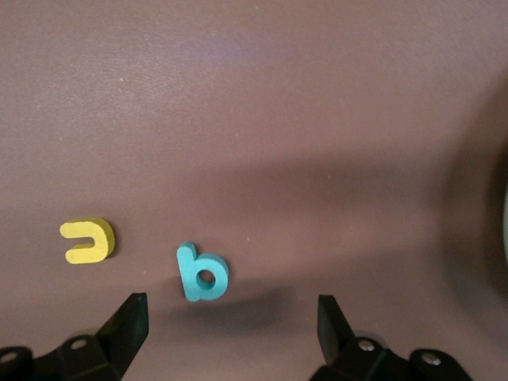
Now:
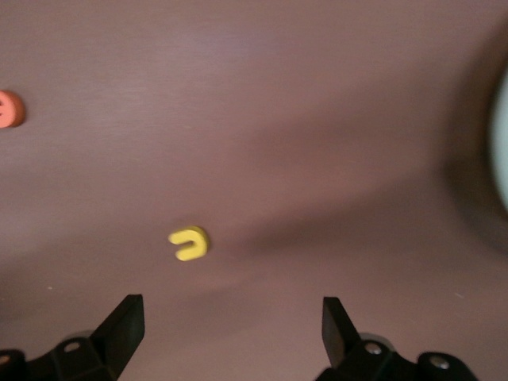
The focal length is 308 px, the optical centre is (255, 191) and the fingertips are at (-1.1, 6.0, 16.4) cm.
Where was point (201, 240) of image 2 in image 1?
[105, 239]
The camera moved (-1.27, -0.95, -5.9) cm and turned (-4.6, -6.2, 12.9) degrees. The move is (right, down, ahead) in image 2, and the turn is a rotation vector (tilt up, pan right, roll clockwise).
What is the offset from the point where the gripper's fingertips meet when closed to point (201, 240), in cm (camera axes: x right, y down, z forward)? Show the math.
In image 1: (105, 239)
Lens distortion: small
Corrected for the turn = (105, 239) rotated by (4.6, 6.2, -12.9) degrees = (156, 239)
Shift in x = 156 − 201 = -45 px
Pixels from centre = 156 − 255 = -99 px
Depth = (focal length × move right − pixels from centre × move ahead) / shift = (308 × (-1.27) − (-99) × (-5.9)) / (-45) = (-391.16 − 584.1) / (-45) = -975.26 / (-45) = 21.7 cm
Right of the camera = (x − centre x) × depth / focal length = (201 − 255) × 21.7 / 308 = -3.8 cm
Down from the camera = (y − centre y) × depth / focal length = (240 − 191) × 21.7 / 308 = 3.5 cm
Offset = (right, down, depth) − fingertips = (-3.8, 3.5, 21.7) − (-1.1, 6.0, 16.4) = (-2.7, -2.5, 5.3) cm
Between the fingers? no
